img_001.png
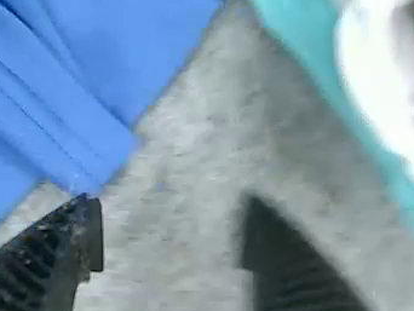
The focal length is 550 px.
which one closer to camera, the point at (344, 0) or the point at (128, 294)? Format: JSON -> {"value": "point at (344, 0)"}
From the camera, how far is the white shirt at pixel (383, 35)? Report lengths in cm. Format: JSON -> {"value_cm": 16}
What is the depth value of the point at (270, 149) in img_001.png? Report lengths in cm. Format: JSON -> {"value_cm": 21}
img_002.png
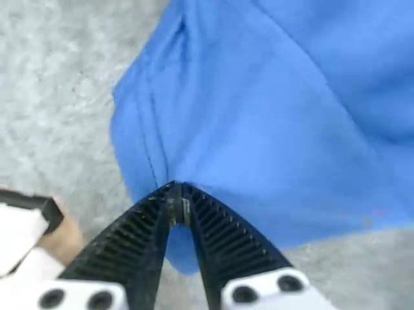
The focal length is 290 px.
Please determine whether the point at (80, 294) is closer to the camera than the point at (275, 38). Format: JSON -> {"value": true}
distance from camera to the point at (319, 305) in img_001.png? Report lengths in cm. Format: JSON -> {"value_cm": 10}
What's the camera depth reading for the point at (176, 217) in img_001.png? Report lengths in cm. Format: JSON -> {"value_cm": 20}
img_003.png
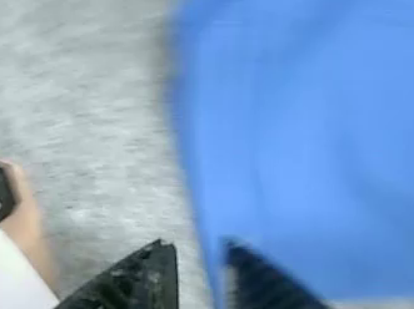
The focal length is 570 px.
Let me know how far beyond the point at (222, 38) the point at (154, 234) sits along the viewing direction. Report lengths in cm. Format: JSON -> {"value_cm": 3}
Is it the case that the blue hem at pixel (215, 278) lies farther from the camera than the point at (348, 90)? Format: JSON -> {"value": true}
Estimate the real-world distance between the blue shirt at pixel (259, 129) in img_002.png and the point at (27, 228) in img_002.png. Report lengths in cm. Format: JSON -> {"value_cm": 11}
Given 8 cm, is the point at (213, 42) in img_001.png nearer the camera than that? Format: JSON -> {"value": false}
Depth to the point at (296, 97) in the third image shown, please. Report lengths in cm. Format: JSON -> {"value_cm": 16}
